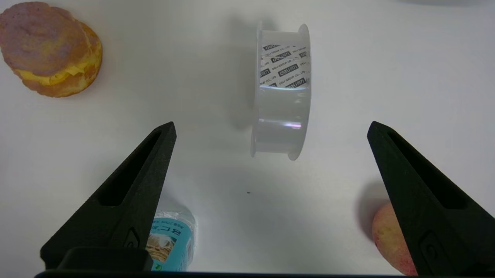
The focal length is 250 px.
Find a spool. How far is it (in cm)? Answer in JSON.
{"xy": [282, 92], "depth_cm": 15.6}
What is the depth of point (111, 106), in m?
0.259
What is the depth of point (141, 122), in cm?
26.1
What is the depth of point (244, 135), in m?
0.263
